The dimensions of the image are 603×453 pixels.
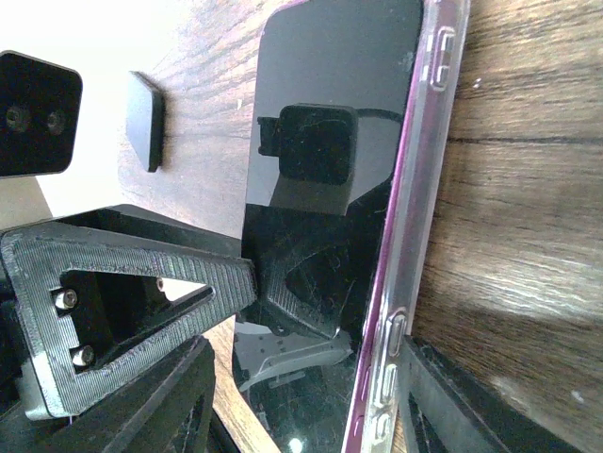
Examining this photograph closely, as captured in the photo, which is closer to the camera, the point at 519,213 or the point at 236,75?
the point at 519,213

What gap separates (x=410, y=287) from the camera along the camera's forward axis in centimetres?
9.2

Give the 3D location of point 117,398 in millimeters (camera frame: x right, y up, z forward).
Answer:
(-31, -29, 62)

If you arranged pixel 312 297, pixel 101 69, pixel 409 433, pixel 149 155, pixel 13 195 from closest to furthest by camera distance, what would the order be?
pixel 409 433
pixel 312 297
pixel 13 195
pixel 149 155
pixel 101 69

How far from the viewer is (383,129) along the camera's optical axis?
87 millimetres

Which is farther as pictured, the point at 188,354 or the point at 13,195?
the point at 13,195

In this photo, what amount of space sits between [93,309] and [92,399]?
0.101 feet

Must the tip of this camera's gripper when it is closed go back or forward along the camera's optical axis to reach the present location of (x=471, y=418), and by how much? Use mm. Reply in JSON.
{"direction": "back", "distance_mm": 35}

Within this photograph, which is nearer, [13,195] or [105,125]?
[13,195]

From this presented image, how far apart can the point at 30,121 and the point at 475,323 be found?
15.8cm

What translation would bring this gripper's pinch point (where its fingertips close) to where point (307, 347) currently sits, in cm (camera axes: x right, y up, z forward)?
(0.1, -0.5, 2.3)

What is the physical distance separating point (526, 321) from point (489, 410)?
25mm

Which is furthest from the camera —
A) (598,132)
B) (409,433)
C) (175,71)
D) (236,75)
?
(175,71)

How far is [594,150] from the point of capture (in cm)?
6.4

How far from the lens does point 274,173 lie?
0.419 feet

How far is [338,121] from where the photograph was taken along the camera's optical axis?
0.101m

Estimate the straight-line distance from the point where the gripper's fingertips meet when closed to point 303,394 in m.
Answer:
0.034

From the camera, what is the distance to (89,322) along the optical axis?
0.131 m

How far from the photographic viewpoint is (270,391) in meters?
0.139

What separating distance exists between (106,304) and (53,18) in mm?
582

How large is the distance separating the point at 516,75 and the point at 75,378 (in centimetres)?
15.4

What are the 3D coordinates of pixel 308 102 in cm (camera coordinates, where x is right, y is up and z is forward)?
(0.3, 3.7, 11.0)

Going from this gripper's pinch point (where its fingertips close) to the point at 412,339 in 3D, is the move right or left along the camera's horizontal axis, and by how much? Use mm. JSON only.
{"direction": "right", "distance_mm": 26}

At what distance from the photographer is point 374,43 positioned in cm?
8.7

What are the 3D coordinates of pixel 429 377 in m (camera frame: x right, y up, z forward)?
(0.027, -0.031, 0.076)

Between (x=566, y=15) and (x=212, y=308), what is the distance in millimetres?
124

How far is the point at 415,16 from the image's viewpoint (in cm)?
7.8
